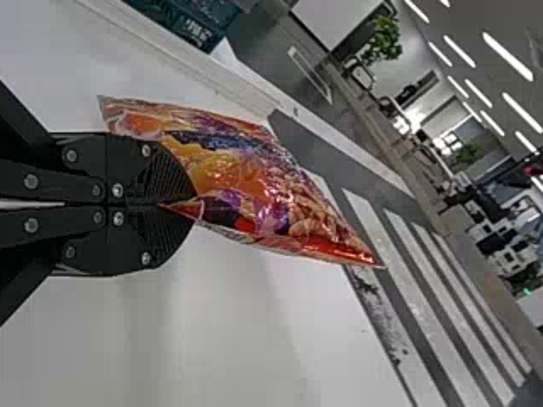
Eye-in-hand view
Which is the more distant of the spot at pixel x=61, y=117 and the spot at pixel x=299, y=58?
the spot at pixel x=299, y=58
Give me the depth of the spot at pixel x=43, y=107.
approx. 0.35 m
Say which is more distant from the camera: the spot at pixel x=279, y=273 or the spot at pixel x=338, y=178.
the spot at pixel x=338, y=178
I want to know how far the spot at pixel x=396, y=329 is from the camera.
approx. 2.41 m
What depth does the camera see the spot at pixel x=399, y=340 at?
approx. 2.37 m
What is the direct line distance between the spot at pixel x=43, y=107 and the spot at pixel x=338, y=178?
approx. 3.41 m
